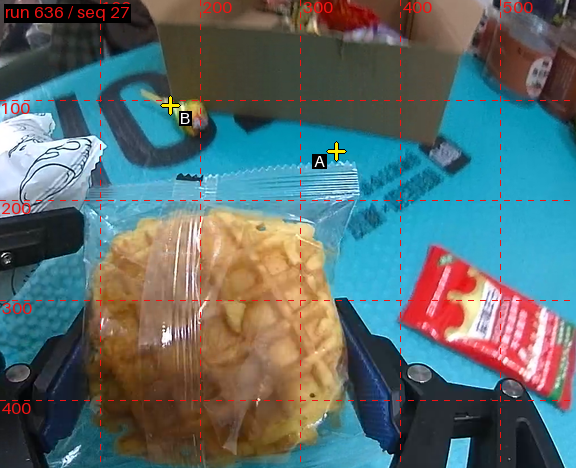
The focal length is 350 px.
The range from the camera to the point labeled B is 266 mm.
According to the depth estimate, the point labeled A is 261 mm from the camera.
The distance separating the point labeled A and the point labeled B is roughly 142 mm.
